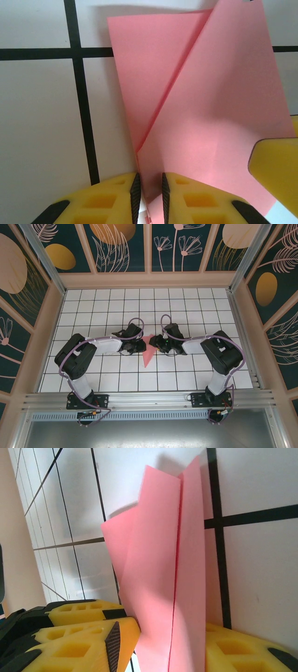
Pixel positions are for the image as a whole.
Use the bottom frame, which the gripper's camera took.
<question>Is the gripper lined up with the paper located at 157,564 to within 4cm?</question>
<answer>Yes</answer>
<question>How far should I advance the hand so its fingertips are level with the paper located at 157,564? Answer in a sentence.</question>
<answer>Moving straight along its axis, the tool tip reaches the level of the paper located at 157,564 after 2cm.</answer>
